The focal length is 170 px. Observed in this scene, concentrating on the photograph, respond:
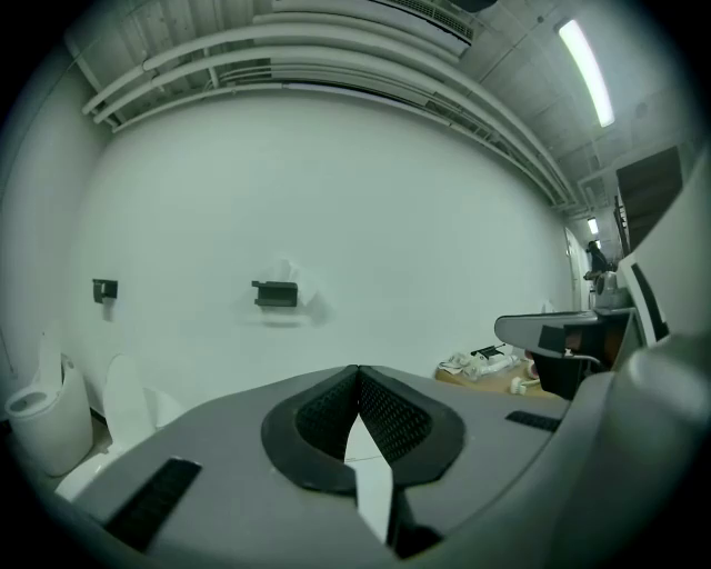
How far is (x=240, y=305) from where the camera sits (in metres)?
0.63

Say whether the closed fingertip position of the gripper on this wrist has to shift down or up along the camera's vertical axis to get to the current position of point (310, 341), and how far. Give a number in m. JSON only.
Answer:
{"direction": "down", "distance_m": 0.198}

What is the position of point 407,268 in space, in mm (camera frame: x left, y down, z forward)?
(-261, -81, 847)

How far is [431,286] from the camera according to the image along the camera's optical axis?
87.5cm

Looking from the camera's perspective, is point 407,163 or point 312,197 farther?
point 407,163

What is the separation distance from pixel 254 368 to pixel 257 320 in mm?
212

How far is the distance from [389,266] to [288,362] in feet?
2.13

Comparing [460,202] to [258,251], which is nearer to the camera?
[258,251]

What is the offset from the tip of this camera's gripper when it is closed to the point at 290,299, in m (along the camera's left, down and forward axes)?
(0.290, 0.013, 0.575)

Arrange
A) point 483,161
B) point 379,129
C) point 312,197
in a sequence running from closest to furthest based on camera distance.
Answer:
point 312,197, point 379,129, point 483,161

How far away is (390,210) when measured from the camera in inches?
33.83

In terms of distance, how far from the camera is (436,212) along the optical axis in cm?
94.5

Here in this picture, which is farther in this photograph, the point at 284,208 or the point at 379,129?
the point at 379,129

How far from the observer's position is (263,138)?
71.9cm

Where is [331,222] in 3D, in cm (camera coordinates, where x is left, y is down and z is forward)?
(12.0, -29.3, 77.1)

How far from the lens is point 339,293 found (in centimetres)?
74.7

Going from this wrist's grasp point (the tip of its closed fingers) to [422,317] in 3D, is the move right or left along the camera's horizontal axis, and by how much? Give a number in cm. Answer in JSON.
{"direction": "right", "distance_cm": 33.9}

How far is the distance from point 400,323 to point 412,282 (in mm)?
221

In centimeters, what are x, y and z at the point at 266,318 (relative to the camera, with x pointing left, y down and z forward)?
(38.6, 14.7, 65.7)

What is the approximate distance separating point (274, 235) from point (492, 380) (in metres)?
1.24

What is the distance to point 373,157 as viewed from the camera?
2.879ft

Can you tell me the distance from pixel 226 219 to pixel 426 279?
105.1cm

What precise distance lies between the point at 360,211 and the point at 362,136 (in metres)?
0.59

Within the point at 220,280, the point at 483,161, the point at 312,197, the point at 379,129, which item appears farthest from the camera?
the point at 483,161

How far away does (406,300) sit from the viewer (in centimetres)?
82.7

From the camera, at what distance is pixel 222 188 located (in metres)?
0.65

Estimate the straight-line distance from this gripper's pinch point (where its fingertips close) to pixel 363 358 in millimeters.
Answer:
700
